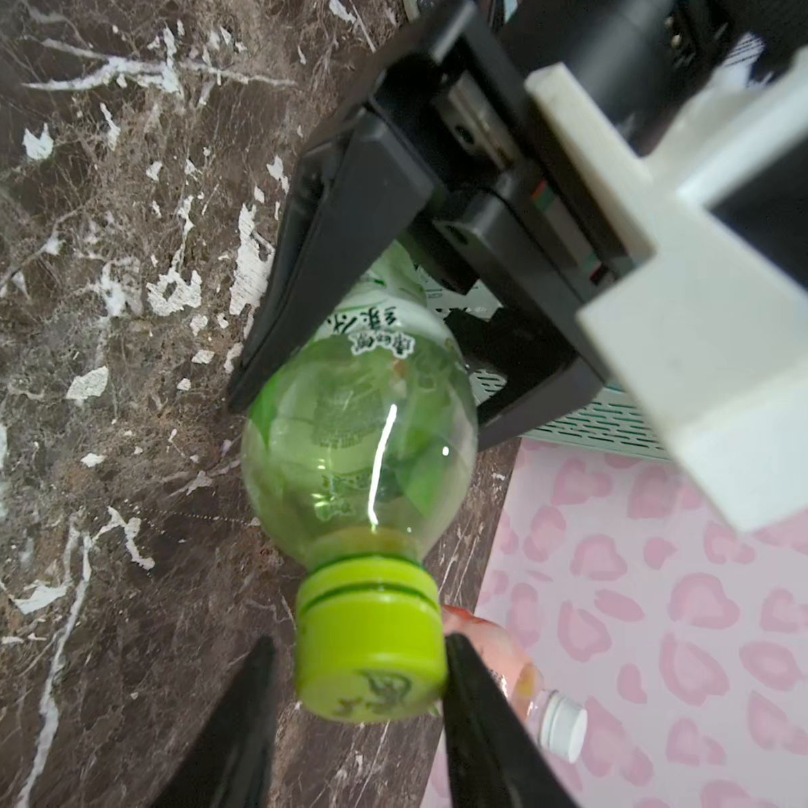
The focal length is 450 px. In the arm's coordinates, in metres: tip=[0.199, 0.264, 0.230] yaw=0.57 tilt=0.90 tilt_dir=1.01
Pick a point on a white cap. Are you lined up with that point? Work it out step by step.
White cap: pixel (561, 736)
Going straight down, the gripper lands at: (360, 663)
Error right in the picture ≈ 0.195 m
Error up in the picture ≈ -0.150 m
Picture right, in the arm's axes = (cos(yaw), sin(yaw)) = (cos(0.57), sin(0.57)) = (0.842, 0.540)
Picture up, in the arm's axes = (-sin(yaw), cos(yaw)) = (-0.540, 0.842)
Move = error right · picture right + error up · picture up = 0.195 · (0.842, 0.540) + (-0.150) · (-0.540, 0.842) = (0.245, -0.021) m
Target = tip + move = (0.199, 0.264) + (0.245, -0.021) = (0.444, 0.243) m
Length of the move = √(0.245² + (-0.021)²) = 0.246 m
Lined up (within 0.02 m)? 0.246 ≥ 0.02, so no
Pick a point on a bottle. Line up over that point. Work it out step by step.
Bottle: pixel (359, 442)
Going straight down, the gripper lands at: (360, 663)
Error right in the picture ≈ 0.009 m
Error up in the picture ≈ 0.042 m
Picture right, in the arm's axes = (cos(yaw), sin(yaw)) = (cos(0.57), sin(0.57)) = (0.842, 0.540)
Picture up, in the arm's axes = (-sin(yaw), cos(yaw)) = (-0.540, 0.842)
Move = error right · picture right + error up · picture up = 0.009 · (0.842, 0.540) + 0.042 · (-0.540, 0.842) = (-0.015, 0.040) m
Target = tip + move = (0.199, 0.264) + (-0.015, 0.040) = (0.184, 0.304) m
Length of the move = √((-0.015)² + 0.040²) = 0.043 m
Lined up before moving (within 0.02 m)? 0.043 ≥ 0.02, so no
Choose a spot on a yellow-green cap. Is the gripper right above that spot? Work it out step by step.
Yellow-green cap: pixel (369, 644)
Going straight down, the gripper lands at: (360, 663)
Error right in the picture ≈ -0.010 m
Error up in the picture ≈ 0.014 m
Picture right, in the arm's axes = (cos(yaw), sin(yaw)) = (cos(0.57), sin(0.57)) = (0.842, 0.540)
Picture up, in the arm's axes = (-sin(yaw), cos(yaw)) = (-0.540, 0.842)
Move = error right · picture right + error up · picture up = -0.010 · (0.842, 0.540) + 0.014 · (-0.540, 0.842) = (-0.016, 0.006) m
Target = tip + move = (0.199, 0.264) + (-0.016, 0.006) = (0.183, 0.270) m
Length of the move = √((-0.016)² + 0.006²) = 0.017 m
Lined up (within 0.02 m)? 0.017 < 0.02, so yes
